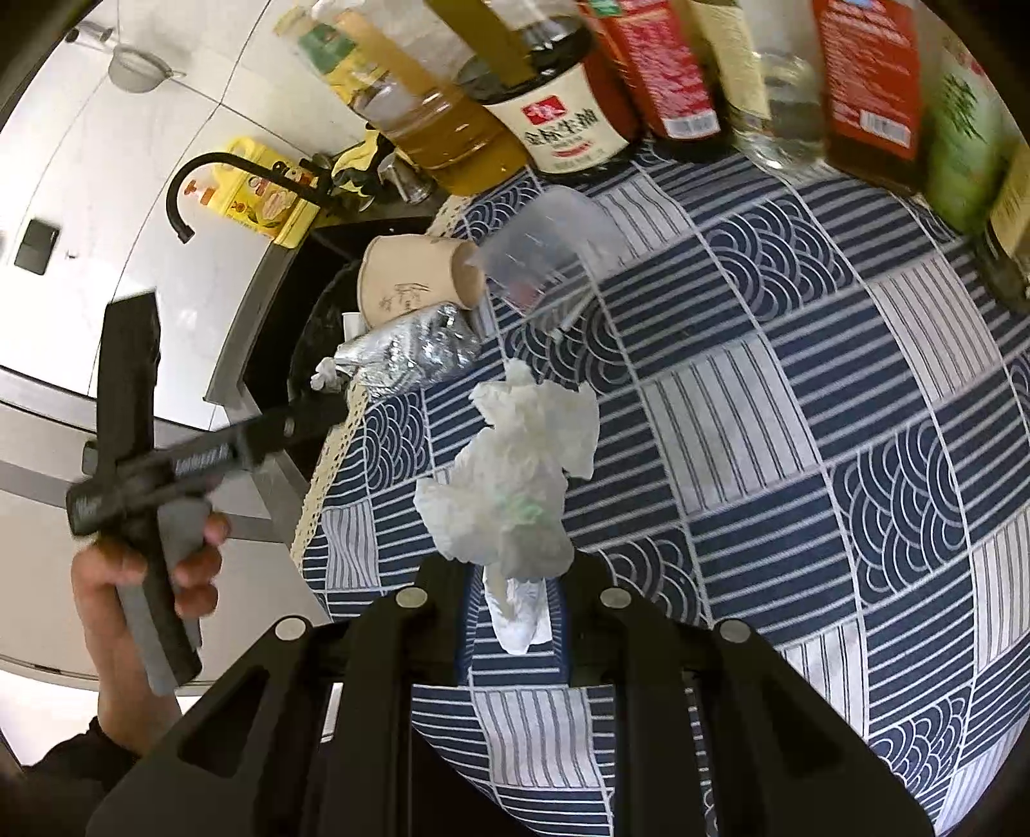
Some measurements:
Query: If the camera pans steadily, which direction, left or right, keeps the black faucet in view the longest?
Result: left
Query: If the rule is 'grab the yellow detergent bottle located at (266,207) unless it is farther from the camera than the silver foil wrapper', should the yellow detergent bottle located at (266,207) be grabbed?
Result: no
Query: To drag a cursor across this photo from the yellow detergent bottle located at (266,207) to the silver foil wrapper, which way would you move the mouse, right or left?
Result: right
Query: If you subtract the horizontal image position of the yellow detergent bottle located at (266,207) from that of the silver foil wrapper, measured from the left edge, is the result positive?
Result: yes
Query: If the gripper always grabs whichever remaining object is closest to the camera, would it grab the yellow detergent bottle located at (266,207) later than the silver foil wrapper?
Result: yes
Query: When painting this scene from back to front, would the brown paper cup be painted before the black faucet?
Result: no
